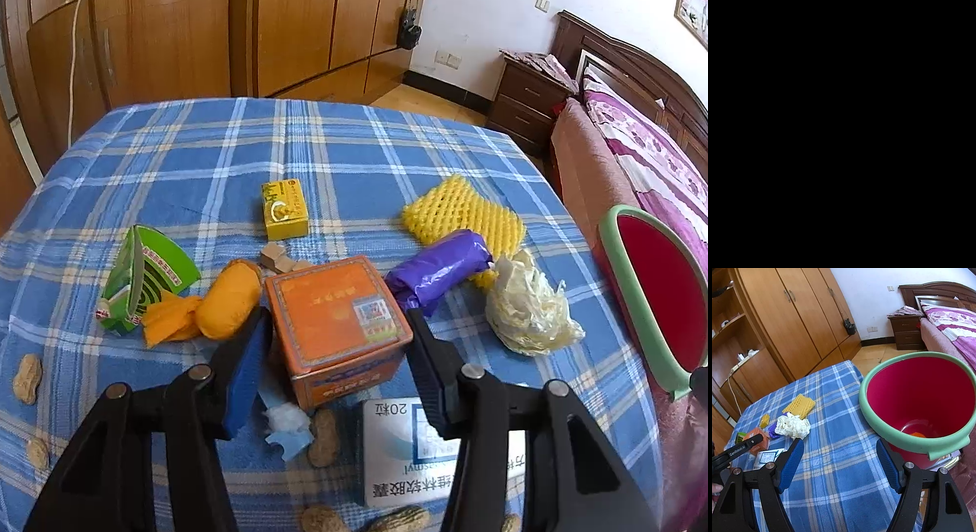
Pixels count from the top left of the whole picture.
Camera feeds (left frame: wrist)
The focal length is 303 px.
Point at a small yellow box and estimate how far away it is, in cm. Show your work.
Location: (285, 211)
Edge pixels: (262, 212), (306, 205)
Span in pixels = sqrt((306 - 262)^2 + (212 - 205)^2) = 45 px
Real span: about 2.8 cm
Depth = focal length * real span / span in pixels = 303 * 2.8 / 45 = 18.9 cm
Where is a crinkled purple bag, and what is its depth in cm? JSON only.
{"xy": [437, 267], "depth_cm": 15.6}
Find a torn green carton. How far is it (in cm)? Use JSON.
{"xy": [148, 279], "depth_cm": 12.3}
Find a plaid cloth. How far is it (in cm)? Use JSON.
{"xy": [195, 166], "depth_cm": 23.2}
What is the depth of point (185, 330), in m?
0.12
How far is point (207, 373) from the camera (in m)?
0.07
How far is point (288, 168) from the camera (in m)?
0.24
